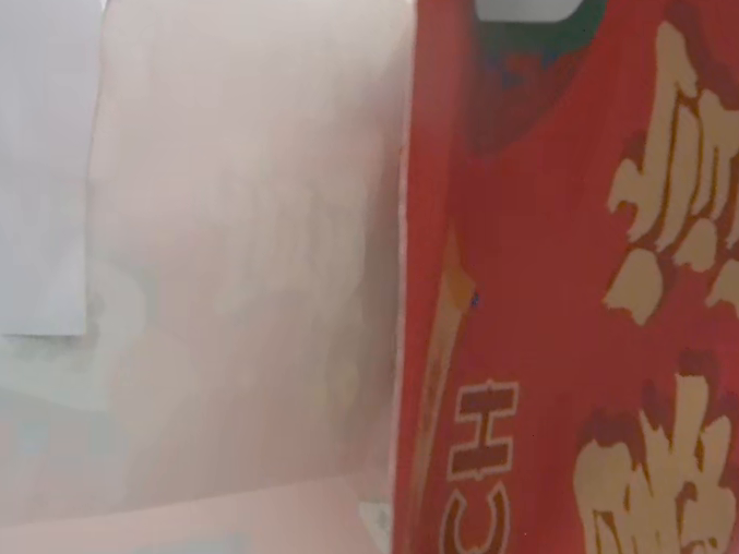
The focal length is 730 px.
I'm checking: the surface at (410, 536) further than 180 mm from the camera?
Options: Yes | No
No
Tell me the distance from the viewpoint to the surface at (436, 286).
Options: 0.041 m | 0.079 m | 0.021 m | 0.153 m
0.079 m
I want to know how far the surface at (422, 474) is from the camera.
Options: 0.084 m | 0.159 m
0.084 m
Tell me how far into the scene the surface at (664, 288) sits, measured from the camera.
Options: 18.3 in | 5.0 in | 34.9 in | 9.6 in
5.0 in
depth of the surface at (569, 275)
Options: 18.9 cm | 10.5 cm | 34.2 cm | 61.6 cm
10.5 cm
